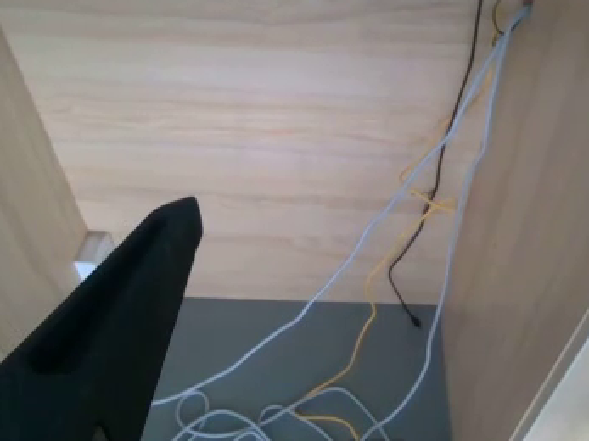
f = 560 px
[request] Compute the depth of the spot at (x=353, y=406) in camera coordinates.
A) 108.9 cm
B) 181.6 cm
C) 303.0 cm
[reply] A
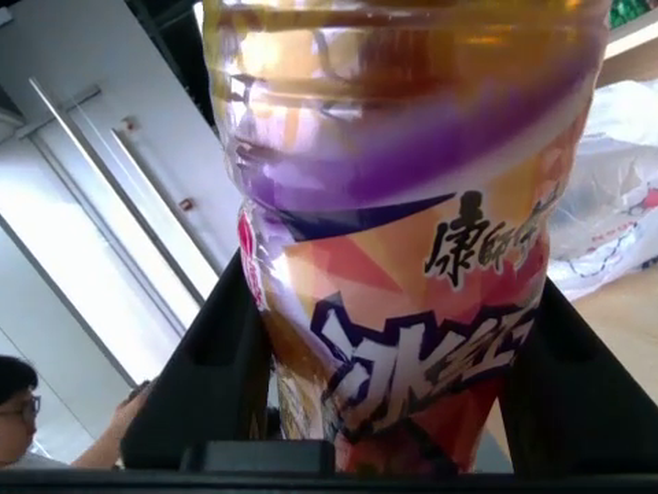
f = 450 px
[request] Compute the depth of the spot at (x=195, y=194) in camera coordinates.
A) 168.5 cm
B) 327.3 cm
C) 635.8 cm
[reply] B
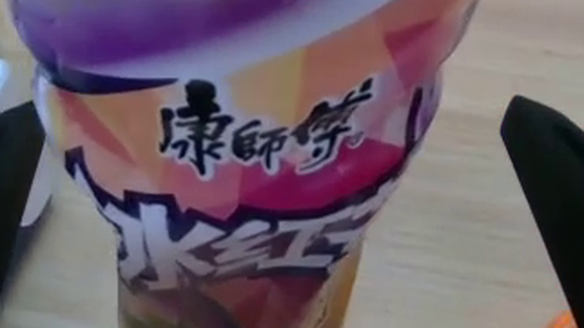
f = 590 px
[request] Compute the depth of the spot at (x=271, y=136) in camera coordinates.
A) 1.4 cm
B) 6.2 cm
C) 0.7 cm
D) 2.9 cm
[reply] B
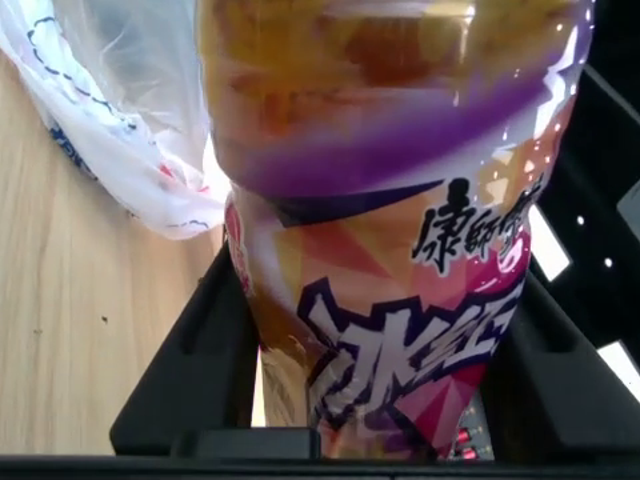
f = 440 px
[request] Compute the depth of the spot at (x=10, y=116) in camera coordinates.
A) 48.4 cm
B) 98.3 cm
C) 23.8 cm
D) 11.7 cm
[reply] C
